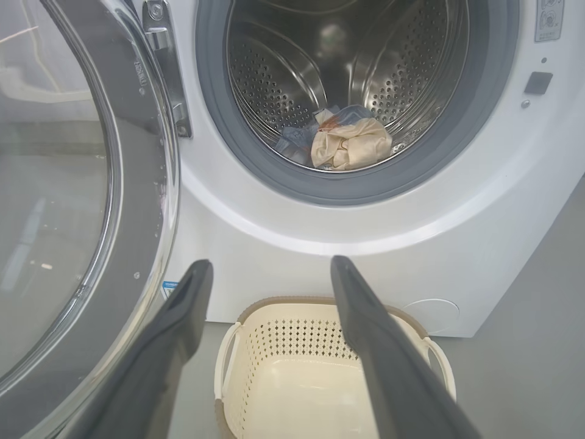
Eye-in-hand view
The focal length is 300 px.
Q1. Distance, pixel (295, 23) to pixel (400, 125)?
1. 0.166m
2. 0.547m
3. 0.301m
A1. 3

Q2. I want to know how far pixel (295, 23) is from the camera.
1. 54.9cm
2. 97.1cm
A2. 1

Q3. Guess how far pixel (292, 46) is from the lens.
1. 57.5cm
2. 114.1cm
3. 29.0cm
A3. 1

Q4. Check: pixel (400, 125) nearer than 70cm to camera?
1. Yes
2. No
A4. 1

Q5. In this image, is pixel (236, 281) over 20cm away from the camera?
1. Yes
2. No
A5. 1

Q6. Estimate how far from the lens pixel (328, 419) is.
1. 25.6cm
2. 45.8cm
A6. 2

